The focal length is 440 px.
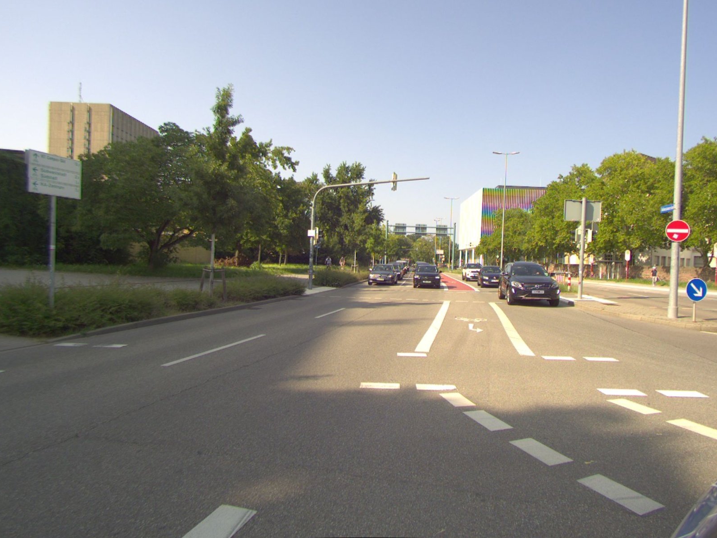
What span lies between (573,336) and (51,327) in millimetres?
10438

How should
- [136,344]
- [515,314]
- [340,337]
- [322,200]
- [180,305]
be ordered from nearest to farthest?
[136,344] < [340,337] < [180,305] < [515,314] < [322,200]

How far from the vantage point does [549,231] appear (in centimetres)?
7012

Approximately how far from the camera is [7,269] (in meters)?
22.4

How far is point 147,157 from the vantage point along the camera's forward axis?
2238 cm

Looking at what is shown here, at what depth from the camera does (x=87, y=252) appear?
2814cm

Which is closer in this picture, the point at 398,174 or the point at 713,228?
the point at 398,174

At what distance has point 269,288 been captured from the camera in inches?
671

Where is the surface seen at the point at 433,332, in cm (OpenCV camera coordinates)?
(163, 134, 968)

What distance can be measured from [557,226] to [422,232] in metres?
21.6

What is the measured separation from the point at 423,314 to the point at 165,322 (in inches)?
278

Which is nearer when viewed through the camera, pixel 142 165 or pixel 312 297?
pixel 312 297

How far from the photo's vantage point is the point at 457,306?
51.1ft

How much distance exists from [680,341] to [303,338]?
7.53 metres

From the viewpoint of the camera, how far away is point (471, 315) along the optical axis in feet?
43.1

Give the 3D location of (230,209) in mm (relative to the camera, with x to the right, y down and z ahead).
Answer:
(-3920, -1771, 13715)

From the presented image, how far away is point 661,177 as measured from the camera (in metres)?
54.3

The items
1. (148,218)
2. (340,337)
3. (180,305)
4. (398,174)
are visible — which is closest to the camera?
(340,337)

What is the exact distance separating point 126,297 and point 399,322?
642 cm

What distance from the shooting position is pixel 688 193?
55.4 m

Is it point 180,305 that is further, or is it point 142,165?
point 142,165

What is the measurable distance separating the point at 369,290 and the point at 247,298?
9.56m

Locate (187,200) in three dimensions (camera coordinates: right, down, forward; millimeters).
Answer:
(-5064, -1965, 13324)
